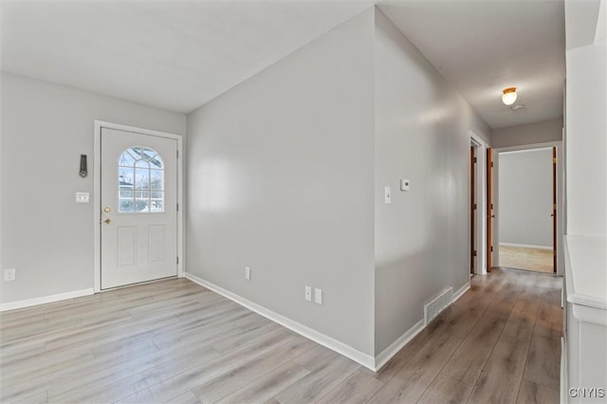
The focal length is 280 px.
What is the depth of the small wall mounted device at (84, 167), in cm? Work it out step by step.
Edge pixels: (83, 154), (83, 178)
Actual size ~ 29.2 cm
Size in the image = 178 - 154 = 24 px
Distance = focal length * actual size / size in the image = 280 * 29.2 / 24 = 340.7 cm
